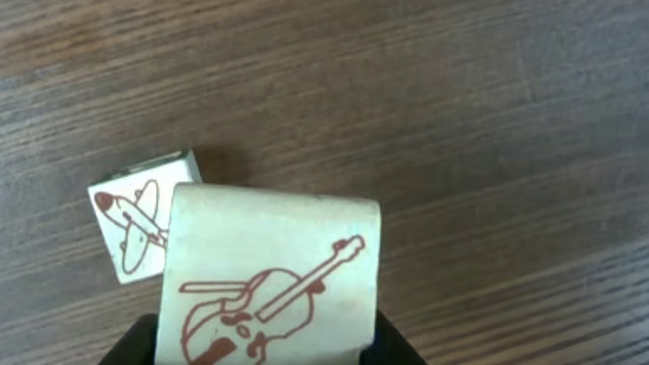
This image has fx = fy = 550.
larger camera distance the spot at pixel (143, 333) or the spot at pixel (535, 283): spot at pixel (535, 283)
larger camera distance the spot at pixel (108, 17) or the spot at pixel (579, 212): spot at pixel (579, 212)
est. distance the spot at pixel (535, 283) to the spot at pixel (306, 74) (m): 0.11
